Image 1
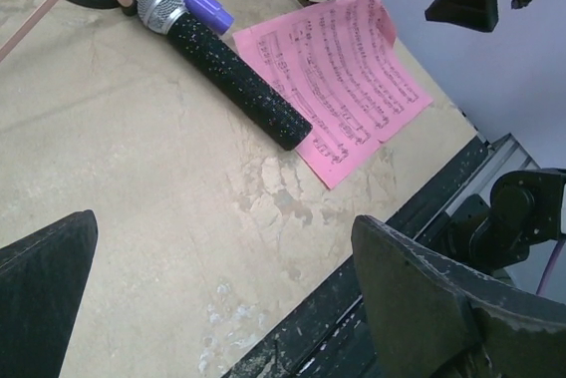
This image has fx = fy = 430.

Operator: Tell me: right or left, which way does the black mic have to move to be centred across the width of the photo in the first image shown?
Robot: Right.
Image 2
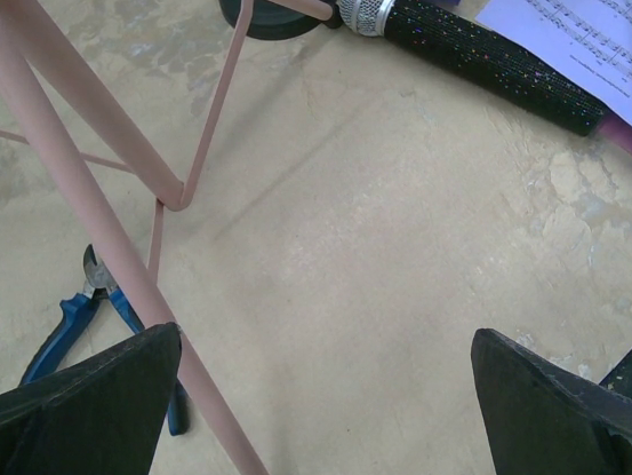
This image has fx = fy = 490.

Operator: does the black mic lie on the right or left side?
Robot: Right.
